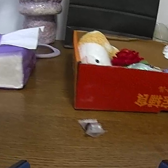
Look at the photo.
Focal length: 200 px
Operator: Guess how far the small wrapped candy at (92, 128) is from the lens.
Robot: 0.240 meters
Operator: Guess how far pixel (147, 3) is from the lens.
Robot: 0.526 meters
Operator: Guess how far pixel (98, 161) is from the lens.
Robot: 0.203 meters
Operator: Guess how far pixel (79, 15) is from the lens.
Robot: 0.551 meters
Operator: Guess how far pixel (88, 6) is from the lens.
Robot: 0.543 meters
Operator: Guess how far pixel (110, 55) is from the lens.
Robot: 0.362 meters
